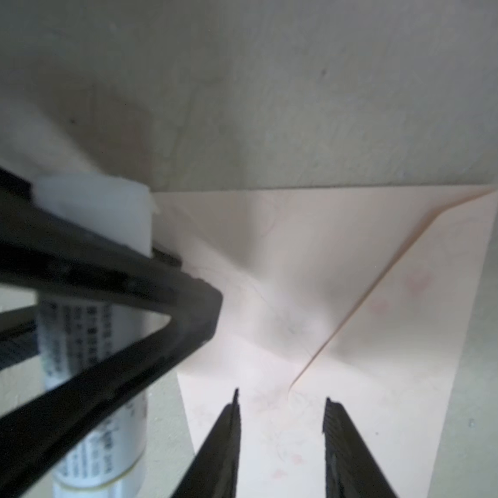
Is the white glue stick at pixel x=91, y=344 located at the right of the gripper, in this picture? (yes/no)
no

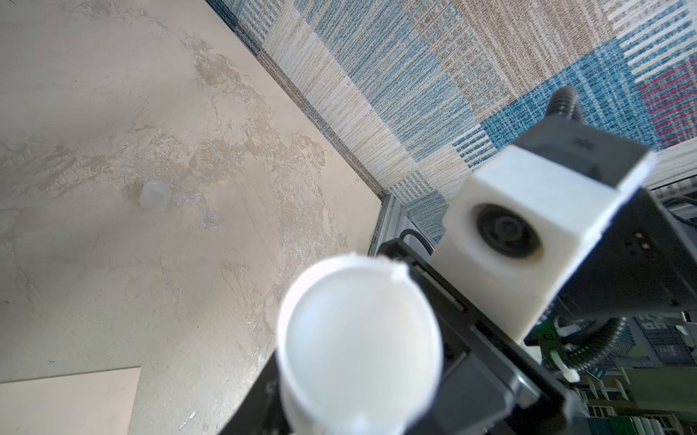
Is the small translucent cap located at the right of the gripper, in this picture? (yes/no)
no

